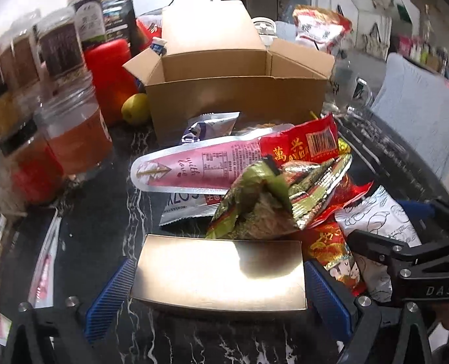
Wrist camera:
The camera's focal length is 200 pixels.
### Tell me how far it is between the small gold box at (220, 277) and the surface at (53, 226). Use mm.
Roughly 192 mm

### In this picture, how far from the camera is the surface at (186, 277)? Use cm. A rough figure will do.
Roughly 10 cm

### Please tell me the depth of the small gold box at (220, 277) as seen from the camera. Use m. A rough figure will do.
Roughly 0.10 m

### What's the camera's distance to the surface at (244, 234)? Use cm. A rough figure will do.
Roughly 11 cm

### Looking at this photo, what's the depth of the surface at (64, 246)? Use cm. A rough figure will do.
Roughly 15 cm

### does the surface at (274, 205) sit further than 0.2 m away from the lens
No

